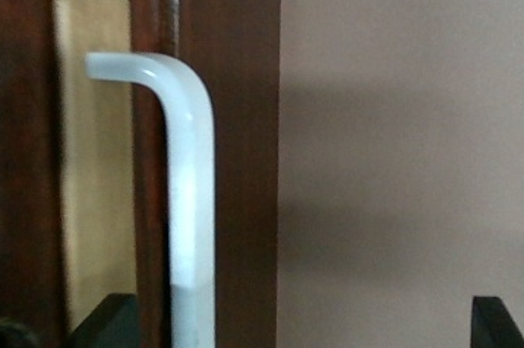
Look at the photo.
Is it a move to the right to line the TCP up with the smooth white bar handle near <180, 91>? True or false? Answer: false
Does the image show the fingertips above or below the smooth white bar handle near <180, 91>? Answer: below
